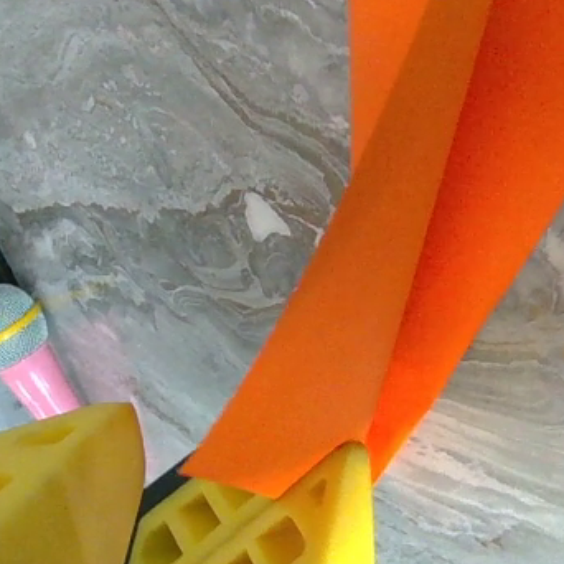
Moving forward 60 cm along where it's aimed, does the hand stay short of the pink microphone at pixel x=12, y=343? Return a boolean.
Answer:
false
Should the jaws be shifted right to match up with the pink microphone at pixel x=12, y=343? Return a boolean.
Answer:
false
